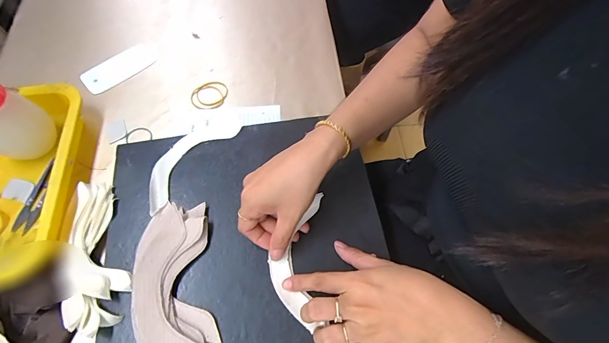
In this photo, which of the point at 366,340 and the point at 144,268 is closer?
the point at 366,340

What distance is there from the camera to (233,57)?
0.528 m

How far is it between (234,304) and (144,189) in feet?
0.573

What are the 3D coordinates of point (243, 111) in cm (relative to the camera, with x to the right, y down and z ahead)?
(-8.7, -8.6, 47.7)

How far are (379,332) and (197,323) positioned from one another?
174 mm

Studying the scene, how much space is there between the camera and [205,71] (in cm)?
51.3

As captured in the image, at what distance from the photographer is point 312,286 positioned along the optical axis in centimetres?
32.7

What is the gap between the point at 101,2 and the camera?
0.575 metres

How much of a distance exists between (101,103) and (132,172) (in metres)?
0.152

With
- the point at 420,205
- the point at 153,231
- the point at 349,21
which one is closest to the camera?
the point at 153,231

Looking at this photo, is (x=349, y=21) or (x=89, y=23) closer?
(x=89, y=23)

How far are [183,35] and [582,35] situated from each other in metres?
0.526

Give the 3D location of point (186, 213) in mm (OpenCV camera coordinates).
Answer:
(-132, 47, 375)

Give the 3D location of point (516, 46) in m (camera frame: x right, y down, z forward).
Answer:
(0.125, -0.074, 0.198)

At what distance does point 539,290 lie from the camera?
0.632 feet

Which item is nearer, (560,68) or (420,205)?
(560,68)

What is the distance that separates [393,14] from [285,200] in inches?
24.00

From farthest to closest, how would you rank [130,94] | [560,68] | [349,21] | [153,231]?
[349,21], [130,94], [153,231], [560,68]

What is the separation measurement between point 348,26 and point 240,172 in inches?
19.70

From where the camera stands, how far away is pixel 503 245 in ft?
0.689

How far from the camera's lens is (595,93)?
0.169m

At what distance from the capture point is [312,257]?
0.367 meters

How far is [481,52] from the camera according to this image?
215 millimetres
